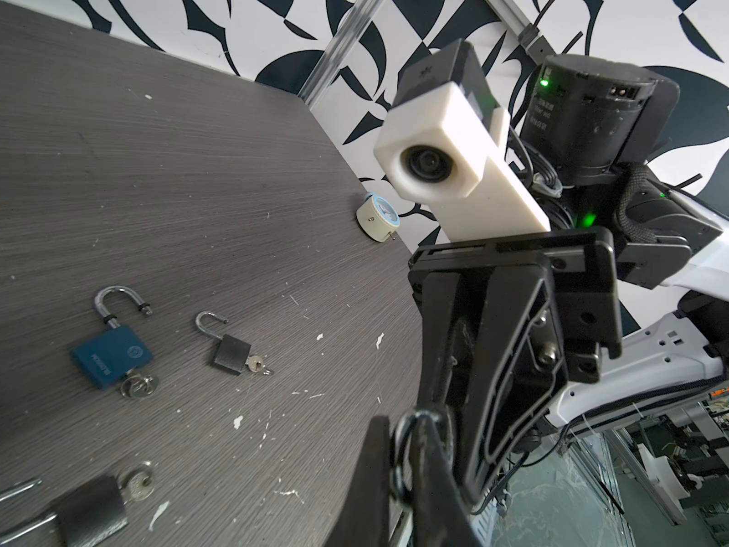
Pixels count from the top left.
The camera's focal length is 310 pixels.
Relative to the camera, pixel (320, 508) sits at a depth of 12.2 inches.
The distance from the camera to pixel (396, 27) is 27.0 inches.
The z-distance from the camera to pixel (377, 381) is 17.4 inches.
The z-distance from the camera to pixel (350, 262) is 21.8 inches.
